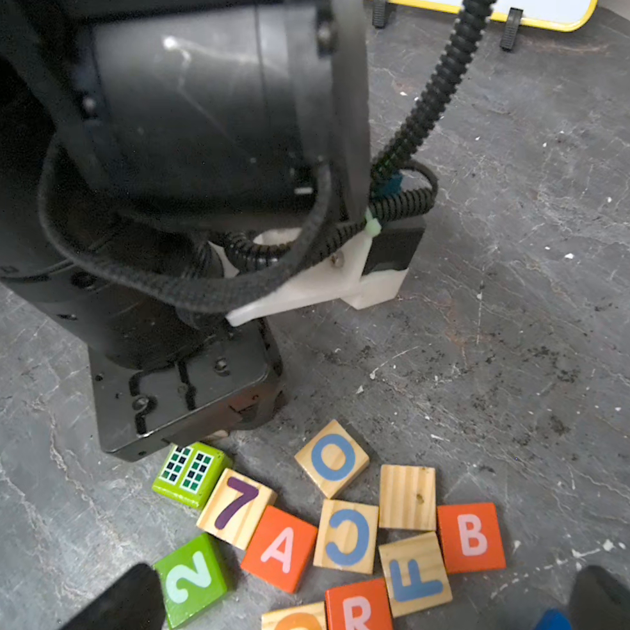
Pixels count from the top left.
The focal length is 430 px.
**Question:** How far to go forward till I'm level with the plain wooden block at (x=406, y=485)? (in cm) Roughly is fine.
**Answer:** 11 cm.

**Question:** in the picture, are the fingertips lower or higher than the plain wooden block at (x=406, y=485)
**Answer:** Lower.

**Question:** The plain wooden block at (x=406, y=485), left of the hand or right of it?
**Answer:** Right.

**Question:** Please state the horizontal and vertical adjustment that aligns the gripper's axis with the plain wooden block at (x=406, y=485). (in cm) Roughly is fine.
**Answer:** Right by 2 cm / down by 8 cm.

